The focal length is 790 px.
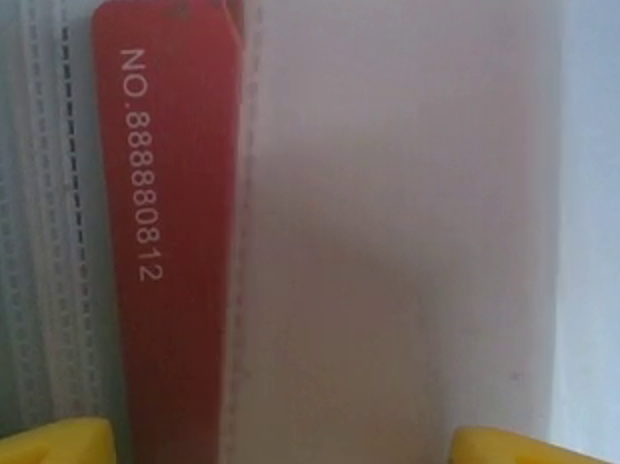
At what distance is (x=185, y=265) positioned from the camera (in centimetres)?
9.2

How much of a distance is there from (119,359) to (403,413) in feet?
0.12

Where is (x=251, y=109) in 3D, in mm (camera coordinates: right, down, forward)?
(-7, -14, 92)

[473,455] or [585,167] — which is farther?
[585,167]

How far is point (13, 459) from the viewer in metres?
0.08

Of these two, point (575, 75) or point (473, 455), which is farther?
point (575, 75)

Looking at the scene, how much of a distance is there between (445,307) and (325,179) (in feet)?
0.08

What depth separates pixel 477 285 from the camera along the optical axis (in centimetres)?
10.7

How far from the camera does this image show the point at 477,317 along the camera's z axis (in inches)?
4.26

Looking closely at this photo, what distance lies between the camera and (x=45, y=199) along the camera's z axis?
88 mm

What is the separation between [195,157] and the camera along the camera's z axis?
90 millimetres

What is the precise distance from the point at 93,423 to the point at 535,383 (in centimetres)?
6.2

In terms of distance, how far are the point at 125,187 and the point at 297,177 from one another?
0.067ft

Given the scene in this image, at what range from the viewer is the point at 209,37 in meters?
0.09

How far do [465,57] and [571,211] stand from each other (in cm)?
2.9

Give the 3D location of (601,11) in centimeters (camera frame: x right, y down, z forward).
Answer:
(4.2, -3.2, 11.2)

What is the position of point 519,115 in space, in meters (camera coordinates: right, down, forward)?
(0.028, -0.016, 0.107)

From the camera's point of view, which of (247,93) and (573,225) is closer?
(247,93)

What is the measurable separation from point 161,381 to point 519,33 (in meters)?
0.07

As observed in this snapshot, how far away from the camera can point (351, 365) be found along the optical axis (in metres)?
0.10

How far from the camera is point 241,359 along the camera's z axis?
0.10 meters
